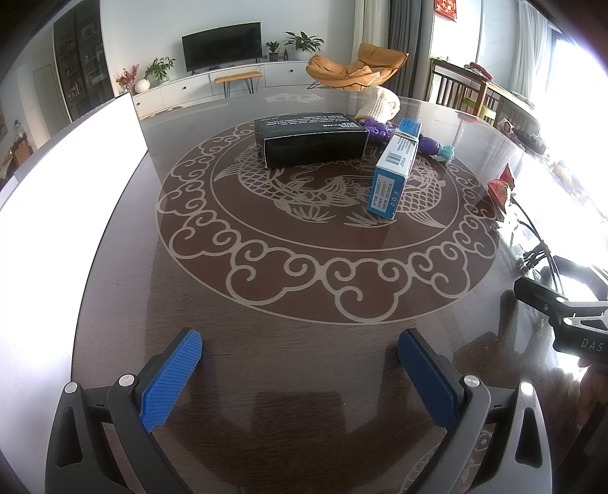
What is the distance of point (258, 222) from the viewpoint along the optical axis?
0.169 metres

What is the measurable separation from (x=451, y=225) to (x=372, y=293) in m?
0.109

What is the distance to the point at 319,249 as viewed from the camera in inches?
6.03

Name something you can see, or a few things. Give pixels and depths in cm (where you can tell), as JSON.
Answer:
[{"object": "white board", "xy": [57, 212]}, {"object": "black box", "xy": [312, 138], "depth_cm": 19.4}, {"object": "blue-and-white box", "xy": [395, 167], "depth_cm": 14.2}]

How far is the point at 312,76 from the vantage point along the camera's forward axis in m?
1.540

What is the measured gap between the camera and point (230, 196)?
0.618 feet

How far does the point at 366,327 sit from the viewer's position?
0.399 feet

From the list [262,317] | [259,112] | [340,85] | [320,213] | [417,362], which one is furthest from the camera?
[340,85]

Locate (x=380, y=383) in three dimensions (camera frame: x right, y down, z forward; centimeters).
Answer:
(4.2, 6.1, 10.3)

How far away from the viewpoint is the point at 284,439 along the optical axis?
0.087m

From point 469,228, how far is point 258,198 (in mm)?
188

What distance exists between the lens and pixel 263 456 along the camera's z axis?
0.269 feet

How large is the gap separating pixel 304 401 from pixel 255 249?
0.323 feet

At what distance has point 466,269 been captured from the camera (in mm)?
143

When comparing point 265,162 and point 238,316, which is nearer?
point 238,316

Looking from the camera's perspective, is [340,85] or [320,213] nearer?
[320,213]

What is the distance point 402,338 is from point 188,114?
50.0 cm

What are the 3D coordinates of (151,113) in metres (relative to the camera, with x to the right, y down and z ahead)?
(-1.731, -1.757, 1.939)
